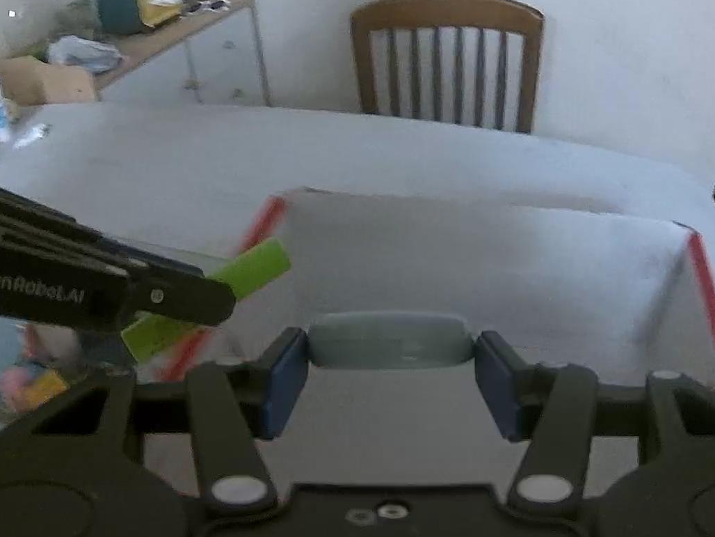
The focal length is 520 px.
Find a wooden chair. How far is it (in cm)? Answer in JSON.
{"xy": [448, 58], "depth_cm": 123.1}
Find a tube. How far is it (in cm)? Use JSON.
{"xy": [253, 271], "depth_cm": 20.7}
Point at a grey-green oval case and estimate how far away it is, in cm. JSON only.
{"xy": [390, 340], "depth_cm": 12.9}
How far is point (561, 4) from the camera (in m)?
1.08
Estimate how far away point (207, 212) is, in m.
0.52
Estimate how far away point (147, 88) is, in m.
0.96
